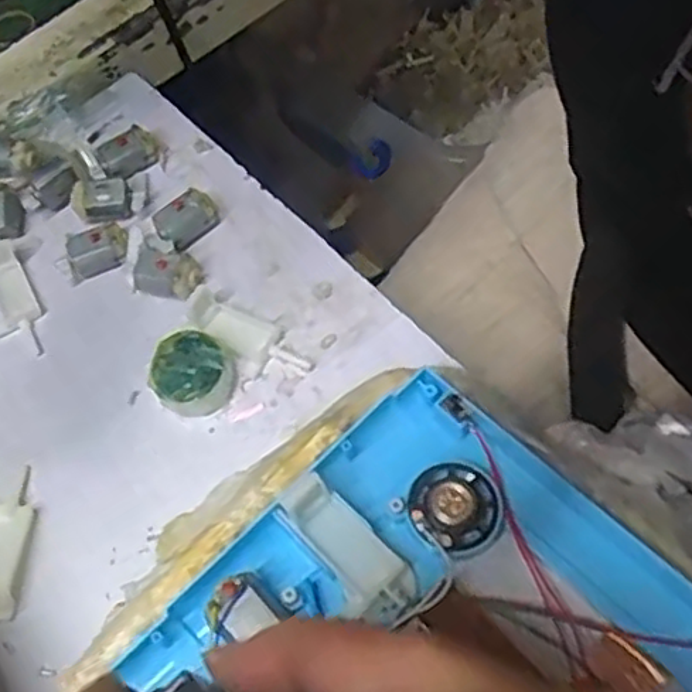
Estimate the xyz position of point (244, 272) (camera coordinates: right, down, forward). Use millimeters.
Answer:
(-47, -34, 371)

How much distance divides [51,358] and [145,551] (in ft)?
0.34

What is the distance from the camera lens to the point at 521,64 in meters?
1.07

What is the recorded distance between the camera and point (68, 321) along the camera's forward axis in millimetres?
369

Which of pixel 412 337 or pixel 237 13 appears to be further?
pixel 237 13

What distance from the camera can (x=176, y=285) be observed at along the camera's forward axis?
0.35 metres

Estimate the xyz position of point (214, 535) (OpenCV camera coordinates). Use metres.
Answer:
(-0.044, 0.063, 0.275)

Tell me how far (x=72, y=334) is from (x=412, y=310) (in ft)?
0.54

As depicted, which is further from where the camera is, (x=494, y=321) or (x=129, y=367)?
(x=494, y=321)

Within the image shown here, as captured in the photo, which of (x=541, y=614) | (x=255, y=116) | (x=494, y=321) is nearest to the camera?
(x=541, y=614)

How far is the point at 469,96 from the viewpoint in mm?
1036

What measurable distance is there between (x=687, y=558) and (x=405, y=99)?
867mm

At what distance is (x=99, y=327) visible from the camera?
36.8 centimetres

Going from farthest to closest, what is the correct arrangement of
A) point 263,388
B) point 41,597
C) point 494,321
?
point 494,321
point 263,388
point 41,597

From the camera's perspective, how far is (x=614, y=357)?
1.229 ft

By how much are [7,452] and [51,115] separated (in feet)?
0.61

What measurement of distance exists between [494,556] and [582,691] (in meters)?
0.05

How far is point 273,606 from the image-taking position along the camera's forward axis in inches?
10.33

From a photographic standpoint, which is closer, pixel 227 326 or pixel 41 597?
pixel 41 597

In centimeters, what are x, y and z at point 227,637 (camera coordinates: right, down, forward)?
(-3.7, 8.8, 25.3)

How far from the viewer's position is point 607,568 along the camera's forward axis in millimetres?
272

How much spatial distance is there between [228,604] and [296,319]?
0.14 m

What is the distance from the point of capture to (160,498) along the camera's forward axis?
325 millimetres
